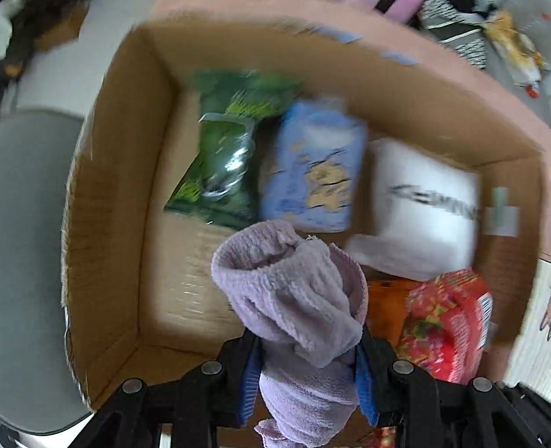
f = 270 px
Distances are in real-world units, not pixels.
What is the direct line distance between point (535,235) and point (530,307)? Approximately 6.2 centimetres.
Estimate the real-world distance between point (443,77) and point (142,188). About 22.0 centimetres, straight-line.
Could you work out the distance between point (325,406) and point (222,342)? The distance is about 14.9 centimetres.
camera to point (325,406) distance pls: About 9.2 centimetres.
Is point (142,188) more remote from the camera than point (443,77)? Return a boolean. true
